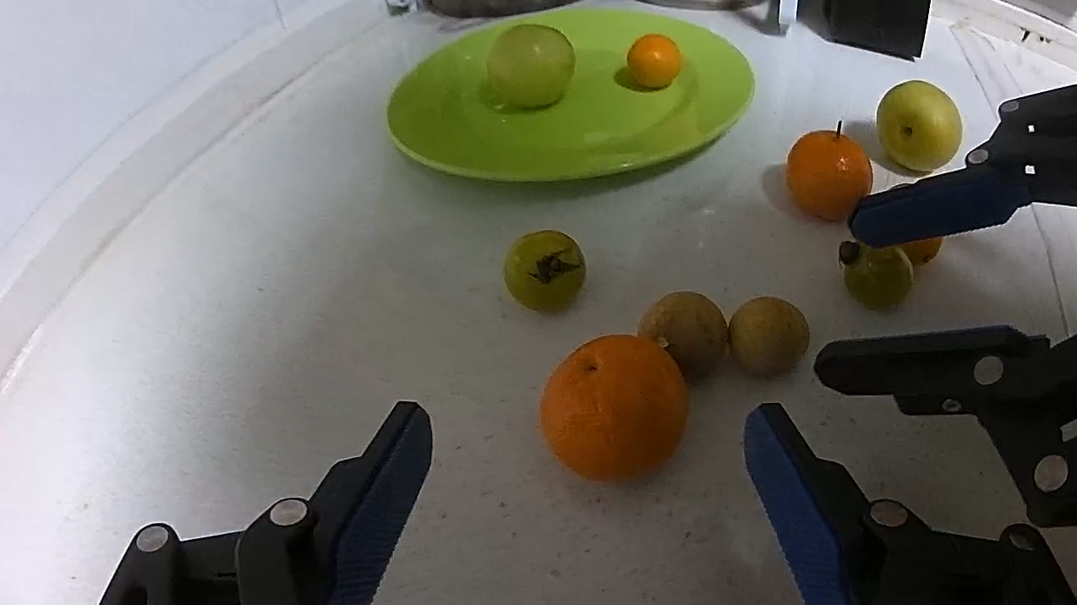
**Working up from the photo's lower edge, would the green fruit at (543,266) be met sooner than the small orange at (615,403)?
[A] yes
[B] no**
[B] no

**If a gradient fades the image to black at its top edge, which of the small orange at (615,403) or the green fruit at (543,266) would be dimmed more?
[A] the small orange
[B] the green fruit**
[B] the green fruit

